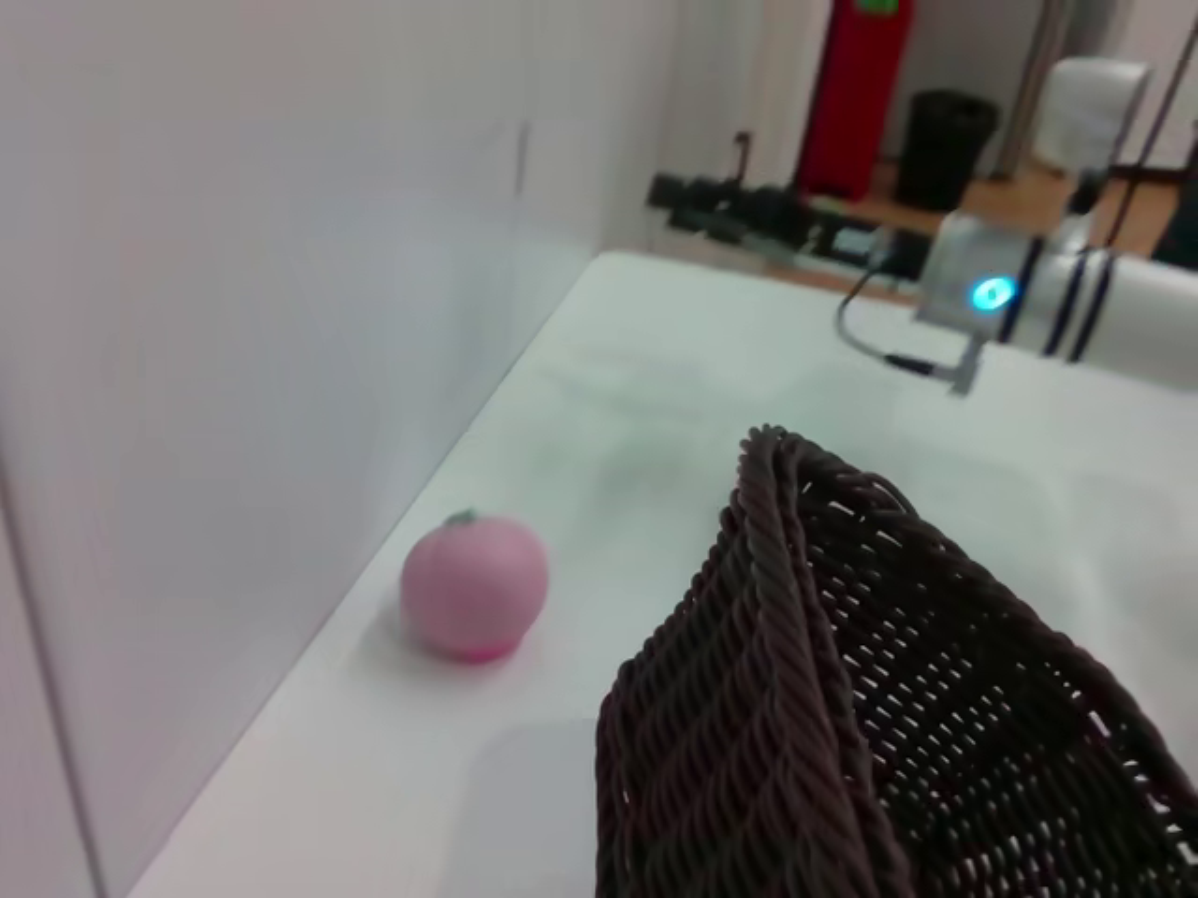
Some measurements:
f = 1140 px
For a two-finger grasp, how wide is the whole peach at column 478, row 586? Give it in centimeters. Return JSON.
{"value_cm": 6.2}
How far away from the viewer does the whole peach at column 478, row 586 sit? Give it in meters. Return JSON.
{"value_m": 0.473}
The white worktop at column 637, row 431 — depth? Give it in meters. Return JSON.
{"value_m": 0.655}
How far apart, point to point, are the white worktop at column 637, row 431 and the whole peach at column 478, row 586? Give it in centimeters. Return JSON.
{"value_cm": 20.8}
